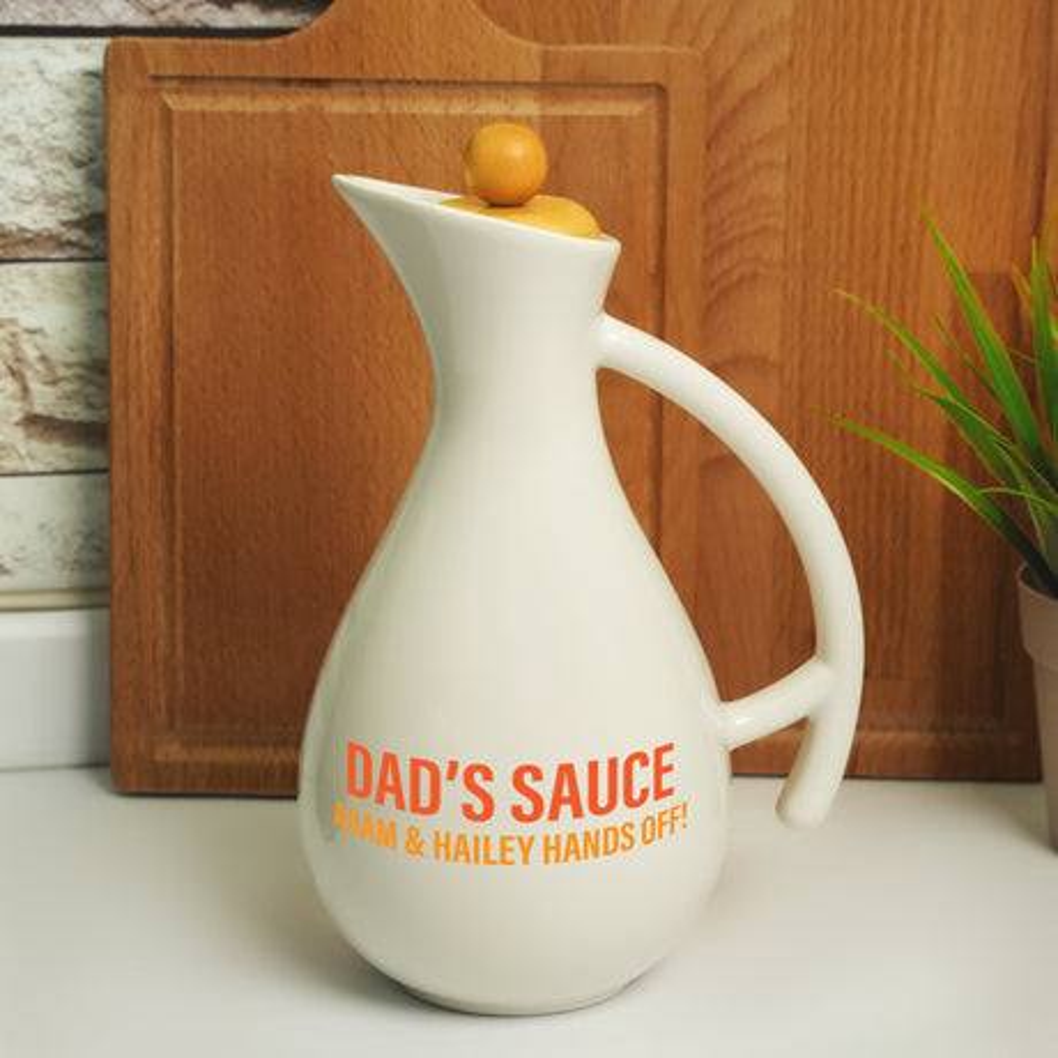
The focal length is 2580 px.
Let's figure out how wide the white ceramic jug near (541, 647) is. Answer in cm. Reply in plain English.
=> Measured across, the white ceramic jug near (541, 647) comes to 16.2 centimetres.
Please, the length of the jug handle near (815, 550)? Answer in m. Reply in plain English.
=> In the real world, the longest dimension of the jug handle near (815, 550) is about 0.162 metres.
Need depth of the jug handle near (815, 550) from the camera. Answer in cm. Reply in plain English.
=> Relative to the camera, the jug handle near (815, 550) sits at a depth of 83.4 centimetres.
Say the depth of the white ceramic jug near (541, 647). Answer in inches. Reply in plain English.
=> In this image, the depth of the white ceramic jug near (541, 647) is roughly 31.0 inches.
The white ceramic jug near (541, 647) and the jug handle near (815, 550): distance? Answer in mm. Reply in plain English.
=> The white ceramic jug near (541, 647) and the jug handle near (815, 550) are 104 millimetres apart.
